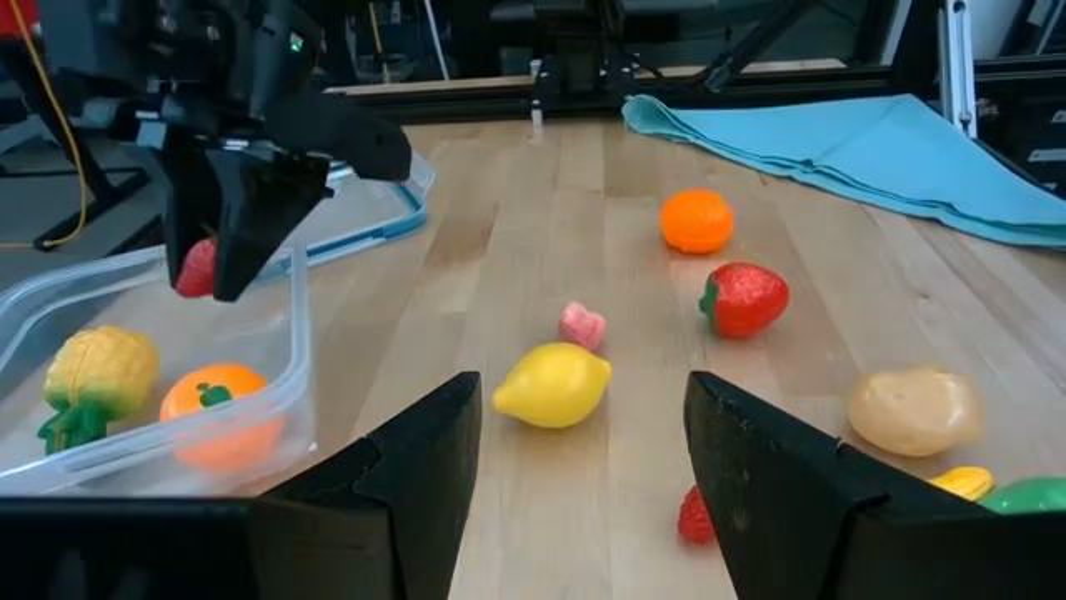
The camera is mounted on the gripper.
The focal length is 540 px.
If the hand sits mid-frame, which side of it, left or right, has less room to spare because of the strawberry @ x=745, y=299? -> right
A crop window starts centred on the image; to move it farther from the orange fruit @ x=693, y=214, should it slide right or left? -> left
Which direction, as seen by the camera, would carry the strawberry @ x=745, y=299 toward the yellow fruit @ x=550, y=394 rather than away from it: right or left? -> left
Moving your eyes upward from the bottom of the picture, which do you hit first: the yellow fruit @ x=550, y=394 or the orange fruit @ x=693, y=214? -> the yellow fruit
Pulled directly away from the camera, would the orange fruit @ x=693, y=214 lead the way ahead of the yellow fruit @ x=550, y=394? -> yes
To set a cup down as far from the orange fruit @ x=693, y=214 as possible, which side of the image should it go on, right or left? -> left
